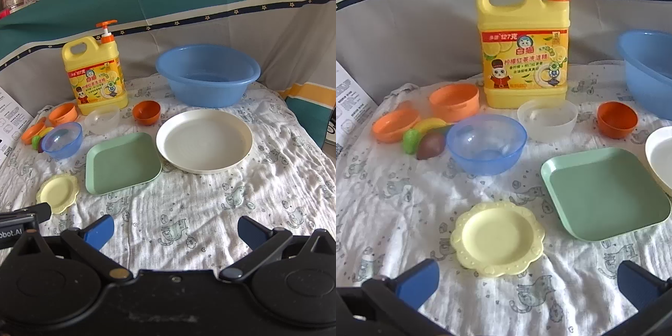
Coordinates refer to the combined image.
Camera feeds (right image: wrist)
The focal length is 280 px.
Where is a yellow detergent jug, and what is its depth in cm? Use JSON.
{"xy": [524, 49], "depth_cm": 40.8}
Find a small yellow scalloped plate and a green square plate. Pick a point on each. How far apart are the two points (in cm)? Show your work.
Small yellow scalloped plate: pixel (497, 237), depth ≈ 29.8 cm
Green square plate: pixel (604, 193), depth ≈ 34.1 cm
Difference across the image ≈ 13.8 cm
Depth difference = 34.1 − 29.8 = 4.3 cm
Total distance = √(difference across the image² + depth difference²) = √(13.8² + 4.3²) = 14.5 cm
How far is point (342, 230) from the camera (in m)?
0.316
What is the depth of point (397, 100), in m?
0.526
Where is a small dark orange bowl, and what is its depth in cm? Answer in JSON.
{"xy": [616, 124], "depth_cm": 43.2}
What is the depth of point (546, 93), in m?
0.467
